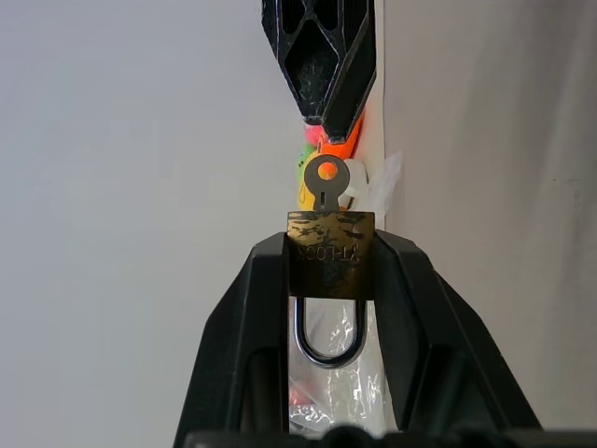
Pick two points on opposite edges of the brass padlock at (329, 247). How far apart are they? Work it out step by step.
True size ≈ 3.7 cm
Endpoints: (328, 297), (333, 156)
Size in the image = √((333 - 328)² + (297 - 156)²) = 141 px
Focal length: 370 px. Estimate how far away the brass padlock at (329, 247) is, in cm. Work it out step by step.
Distance from the camera = focal length · true size / size in the image = 370 · 3.7 / 141 = 9.7 cm
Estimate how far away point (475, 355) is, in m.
0.060
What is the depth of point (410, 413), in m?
0.067
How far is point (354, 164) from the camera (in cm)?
42.8
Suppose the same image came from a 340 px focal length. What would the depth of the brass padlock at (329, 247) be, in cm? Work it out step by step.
Distance from the camera = focal length · true size / size in the image = 340 · 3.7 / 141 = 8.9 cm
